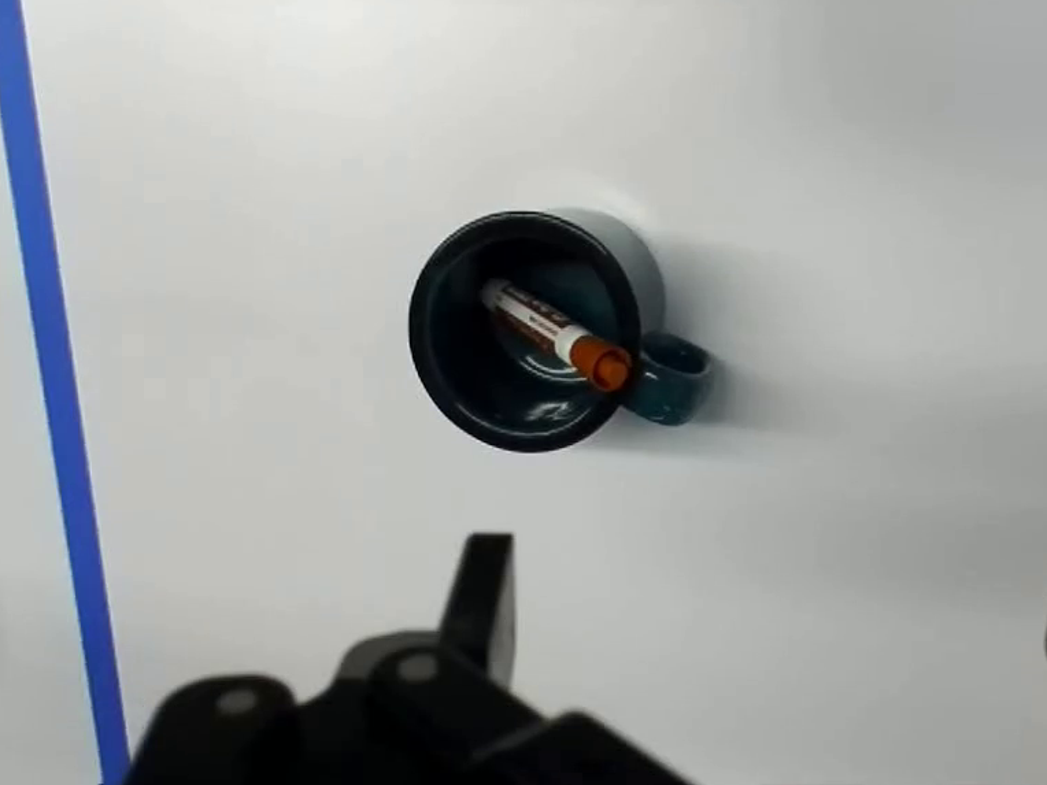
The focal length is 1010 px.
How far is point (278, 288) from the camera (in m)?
0.541
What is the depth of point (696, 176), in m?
0.475
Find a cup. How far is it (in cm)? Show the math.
Position in the image: (511, 395)
Edges: (532, 211), (578, 441)
Size in the image = √((578 − 532)² + (441 − 211)²) = 235 px
Physical size ≈ 9.7 cm
Depth = focal length × physical size ÷ size in the image = 1010 × 9.7 ÷ 235 = 41.7 cm
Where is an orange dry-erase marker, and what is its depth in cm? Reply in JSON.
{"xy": [536, 319], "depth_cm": 43.9}
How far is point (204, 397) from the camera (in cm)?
57.4
